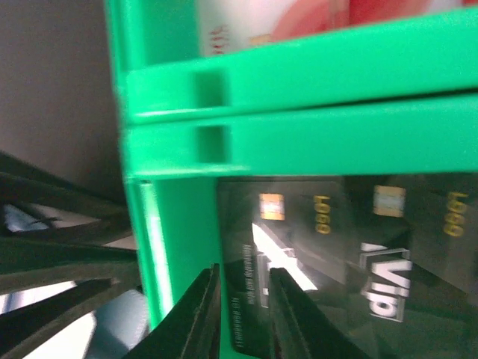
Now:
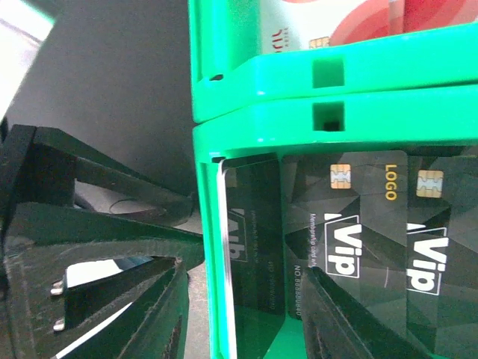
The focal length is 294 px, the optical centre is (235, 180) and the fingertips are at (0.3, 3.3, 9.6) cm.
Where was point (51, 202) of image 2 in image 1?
out of view
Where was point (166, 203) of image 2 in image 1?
[107, 215]
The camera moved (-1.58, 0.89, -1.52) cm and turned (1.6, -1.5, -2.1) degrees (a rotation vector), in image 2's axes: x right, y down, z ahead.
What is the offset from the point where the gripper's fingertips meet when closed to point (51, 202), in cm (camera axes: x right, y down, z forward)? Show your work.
Same point in image 1: out of view, so can't triangulate
Depth ~ 13.3 cm
Right of the camera ~ -8.5 cm
Down from the camera ~ 1.0 cm
From the fingertips = (right, down, depth) - fingertips = (-8.5, 1.0, 13.3) - (0.3, 3.3, 9.6) = (-8.8, -2.3, 3.7) cm
Between the fingers? no
